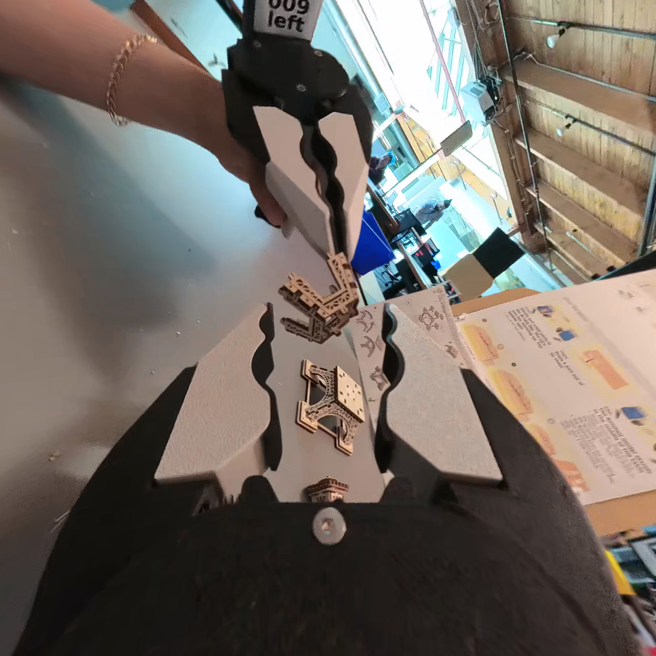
The printed instruction sheet located at (574, 375) closer than the grey table located at (102, 285)?
Answer: No.
Could you figure out which of the spot at pixel (377, 210) and the spot at pixel (263, 31) is farther away? Answer in a sentence.
Answer: Out of the spot at pixel (377, 210) and the spot at pixel (263, 31), the one further from the camera is the spot at pixel (377, 210).
As seen in the photo, which lies farther from the camera: the spot at pixel (548, 146) or the spot at pixel (356, 190)? Answer in a sentence.
Answer: Comparing how far the spot at pixel (548, 146) and the spot at pixel (356, 190) are from the camera, the farther is the spot at pixel (548, 146).
Out of the spot at pixel (637, 122) and the spot at pixel (33, 183), which is closer in? Answer in a sentence.
Answer: Looking at the spot at pixel (637, 122) and the spot at pixel (33, 183), the camera sits closer to the spot at pixel (33, 183).
